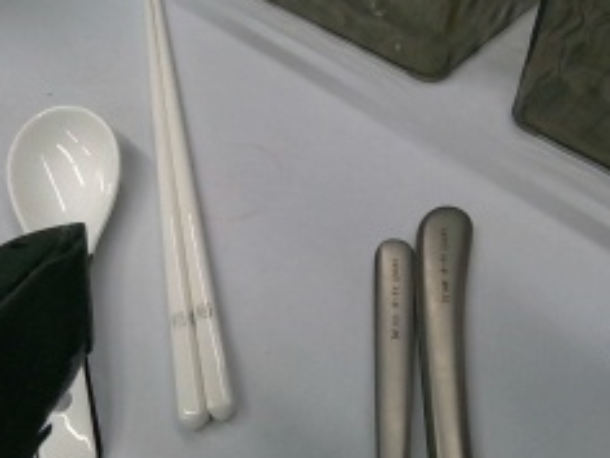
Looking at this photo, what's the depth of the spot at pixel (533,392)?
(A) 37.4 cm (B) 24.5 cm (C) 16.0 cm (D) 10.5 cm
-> (C) 16.0 cm
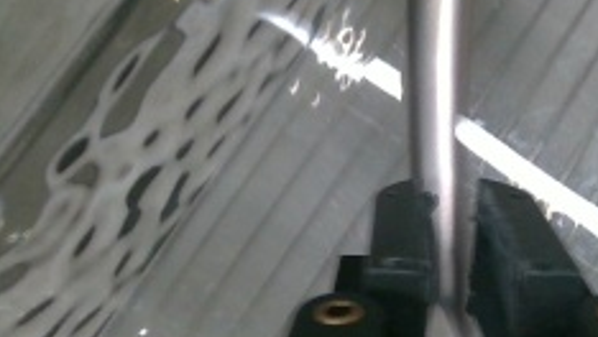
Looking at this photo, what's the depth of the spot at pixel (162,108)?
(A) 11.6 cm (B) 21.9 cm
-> (A) 11.6 cm
